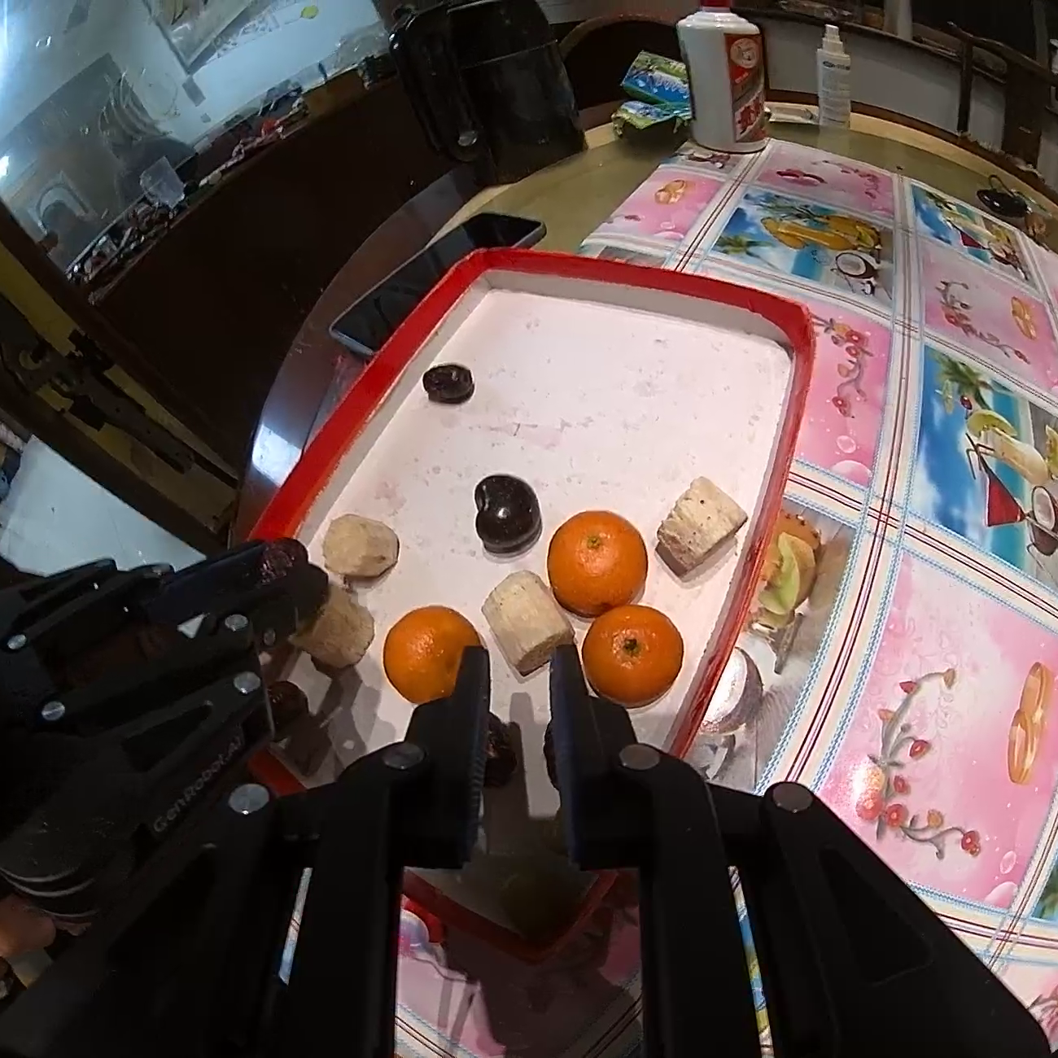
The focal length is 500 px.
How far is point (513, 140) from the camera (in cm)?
42.2
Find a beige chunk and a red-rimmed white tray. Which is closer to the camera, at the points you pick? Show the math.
Beige chunk: at (522, 615), depth ≈ 16.9 cm
Red-rimmed white tray: at (622, 383), depth ≈ 23.4 cm
Compare the depths: 16.9 < 23.4
Closer: beige chunk
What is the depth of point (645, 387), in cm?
22.9
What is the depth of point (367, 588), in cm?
21.9
